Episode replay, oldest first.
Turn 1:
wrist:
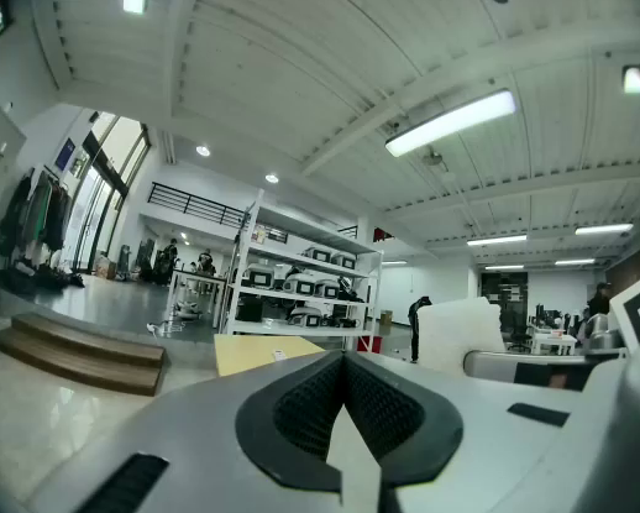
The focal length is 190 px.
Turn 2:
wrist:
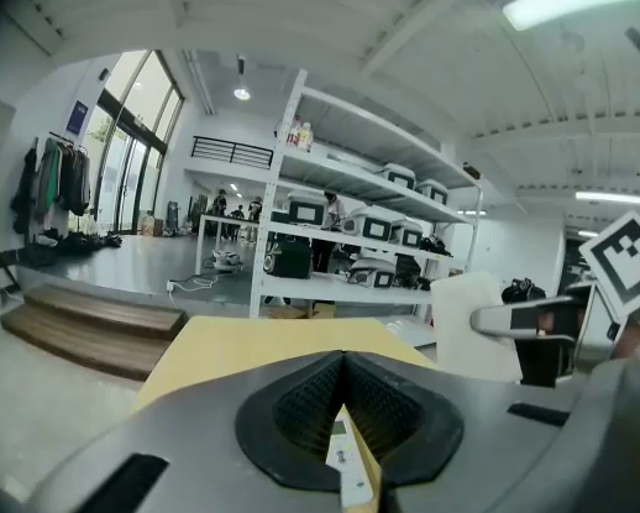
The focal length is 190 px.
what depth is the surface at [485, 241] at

393 centimetres.

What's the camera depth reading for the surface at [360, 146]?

148 centimetres.

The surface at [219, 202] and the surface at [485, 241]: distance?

815 centimetres.

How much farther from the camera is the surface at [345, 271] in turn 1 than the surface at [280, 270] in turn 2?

106 centimetres.

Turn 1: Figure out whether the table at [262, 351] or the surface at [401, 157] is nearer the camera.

The table at [262, 351].

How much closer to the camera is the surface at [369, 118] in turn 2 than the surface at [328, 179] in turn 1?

183 centimetres.

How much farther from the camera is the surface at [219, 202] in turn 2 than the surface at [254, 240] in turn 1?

405 centimetres.

